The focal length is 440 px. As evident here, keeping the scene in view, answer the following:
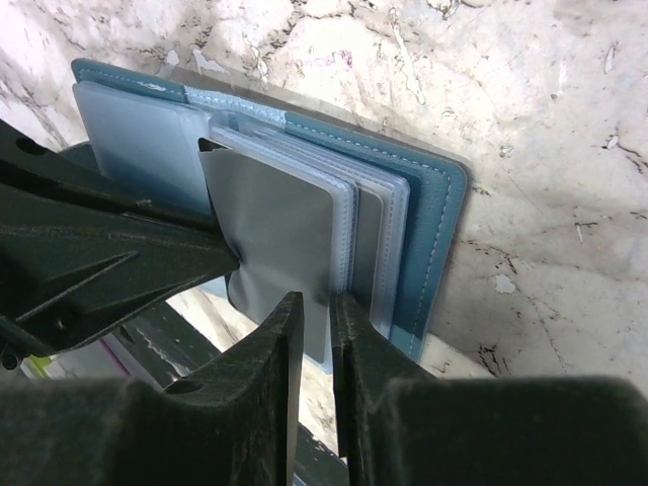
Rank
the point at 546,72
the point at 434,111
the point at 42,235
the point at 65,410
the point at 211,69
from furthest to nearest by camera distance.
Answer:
the point at 211,69 > the point at 42,235 > the point at 434,111 > the point at 546,72 > the point at 65,410

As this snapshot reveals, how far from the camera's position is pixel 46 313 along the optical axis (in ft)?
0.543

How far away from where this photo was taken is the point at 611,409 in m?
0.031

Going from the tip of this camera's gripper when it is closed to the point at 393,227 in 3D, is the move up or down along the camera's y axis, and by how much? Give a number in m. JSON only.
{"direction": "up", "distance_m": 0.024}

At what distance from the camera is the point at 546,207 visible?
102 millimetres

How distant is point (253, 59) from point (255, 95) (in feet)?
0.039

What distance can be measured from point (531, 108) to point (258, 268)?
0.370ft

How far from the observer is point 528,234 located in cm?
10.7

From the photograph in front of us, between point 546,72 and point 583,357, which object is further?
point 583,357

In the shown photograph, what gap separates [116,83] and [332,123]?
9.4 centimetres

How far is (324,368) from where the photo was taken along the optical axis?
0.589 feet

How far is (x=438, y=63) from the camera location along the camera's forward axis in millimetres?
105

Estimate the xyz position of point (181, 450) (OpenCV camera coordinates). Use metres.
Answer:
(-0.013, 0.020, 0.041)

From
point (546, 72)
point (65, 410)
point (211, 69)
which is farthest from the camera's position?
point (211, 69)

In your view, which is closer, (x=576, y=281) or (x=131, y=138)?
(x=576, y=281)

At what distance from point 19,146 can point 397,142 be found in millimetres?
131

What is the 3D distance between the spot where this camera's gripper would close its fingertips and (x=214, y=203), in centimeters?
5.6

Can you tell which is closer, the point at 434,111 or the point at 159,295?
the point at 434,111

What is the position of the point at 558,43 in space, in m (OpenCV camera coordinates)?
(0.047, -0.040, 0.086)

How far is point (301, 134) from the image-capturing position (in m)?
0.138

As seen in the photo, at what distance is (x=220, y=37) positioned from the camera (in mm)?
153

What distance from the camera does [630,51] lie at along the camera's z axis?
3.11 inches

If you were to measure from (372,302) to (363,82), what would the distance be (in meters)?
0.067

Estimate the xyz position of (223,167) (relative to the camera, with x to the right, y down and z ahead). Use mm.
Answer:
(-35, -26, 155)

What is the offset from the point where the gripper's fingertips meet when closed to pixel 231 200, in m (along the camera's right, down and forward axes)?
(-0.032, -0.035, 0.012)

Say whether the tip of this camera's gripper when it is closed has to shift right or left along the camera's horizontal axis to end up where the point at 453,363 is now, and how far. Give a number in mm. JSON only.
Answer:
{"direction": "right", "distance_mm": 45}

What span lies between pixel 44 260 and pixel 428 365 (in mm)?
140
